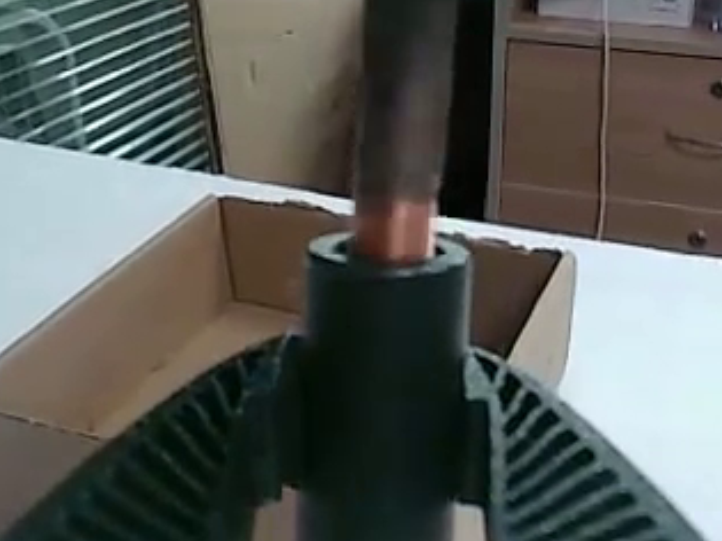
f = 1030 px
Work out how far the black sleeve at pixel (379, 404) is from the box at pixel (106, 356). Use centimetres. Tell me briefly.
Somewhere around 25.8 cm.
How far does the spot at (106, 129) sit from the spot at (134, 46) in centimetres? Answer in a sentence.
That's roughly 12.4 cm.
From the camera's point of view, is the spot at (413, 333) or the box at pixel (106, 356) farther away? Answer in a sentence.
I'd go with the box at pixel (106, 356).
